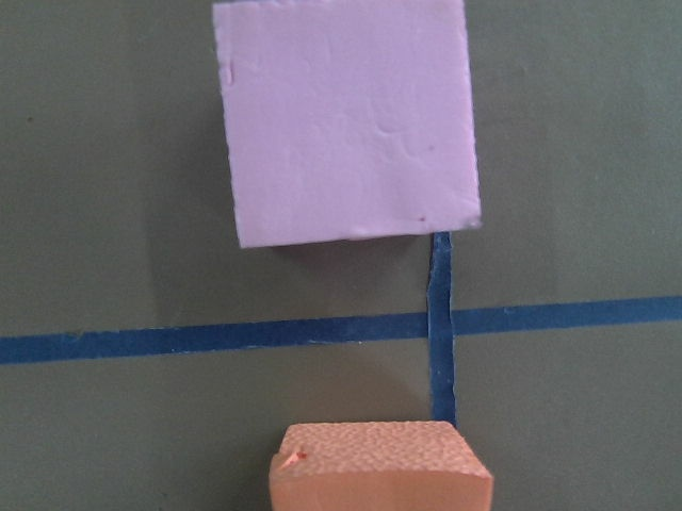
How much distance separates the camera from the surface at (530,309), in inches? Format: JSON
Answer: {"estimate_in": 8}
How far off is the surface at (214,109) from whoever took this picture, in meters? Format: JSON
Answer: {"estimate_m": 0.18}
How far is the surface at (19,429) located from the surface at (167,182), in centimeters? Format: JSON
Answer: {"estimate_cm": 10}
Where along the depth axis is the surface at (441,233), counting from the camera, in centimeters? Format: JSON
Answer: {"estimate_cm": 19}
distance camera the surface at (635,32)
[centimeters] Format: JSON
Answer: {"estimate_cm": 19}
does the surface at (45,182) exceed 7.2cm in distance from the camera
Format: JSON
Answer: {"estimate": true}
